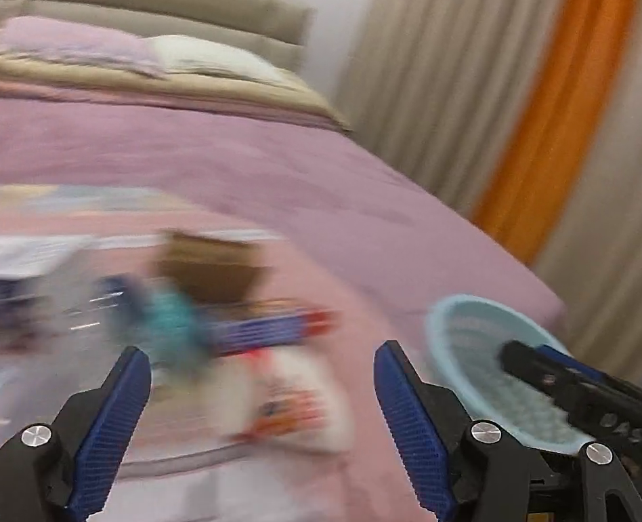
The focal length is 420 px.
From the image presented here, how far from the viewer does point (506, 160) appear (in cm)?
185.8

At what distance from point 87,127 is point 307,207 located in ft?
2.280

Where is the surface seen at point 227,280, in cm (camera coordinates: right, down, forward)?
(-6.9, 1.5, 30.4)

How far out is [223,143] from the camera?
4.237 ft

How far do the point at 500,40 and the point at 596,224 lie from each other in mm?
1021

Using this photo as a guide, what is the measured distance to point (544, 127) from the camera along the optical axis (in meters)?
1.650

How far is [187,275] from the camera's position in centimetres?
28.4

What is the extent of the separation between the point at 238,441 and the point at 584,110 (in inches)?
76.48

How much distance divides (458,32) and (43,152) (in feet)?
6.752

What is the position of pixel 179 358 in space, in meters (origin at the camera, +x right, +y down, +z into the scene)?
(-0.085, 0.061, 0.240)

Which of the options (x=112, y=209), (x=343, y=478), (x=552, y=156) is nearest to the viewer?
(x=343, y=478)

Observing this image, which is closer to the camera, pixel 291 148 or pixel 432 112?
pixel 291 148

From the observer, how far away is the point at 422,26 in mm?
2106

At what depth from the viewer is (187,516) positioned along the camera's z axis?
0.600 feet

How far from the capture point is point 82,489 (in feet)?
0.202

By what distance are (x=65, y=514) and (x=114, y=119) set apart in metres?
1.366

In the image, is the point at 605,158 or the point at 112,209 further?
the point at 605,158

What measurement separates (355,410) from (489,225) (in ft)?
6.133

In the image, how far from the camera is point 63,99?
3.783 feet

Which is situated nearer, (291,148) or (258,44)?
(291,148)

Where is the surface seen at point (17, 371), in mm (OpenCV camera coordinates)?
(-144, 56, 157)

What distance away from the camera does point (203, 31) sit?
6.124ft

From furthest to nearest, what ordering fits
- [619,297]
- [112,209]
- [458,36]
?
[458,36]
[619,297]
[112,209]
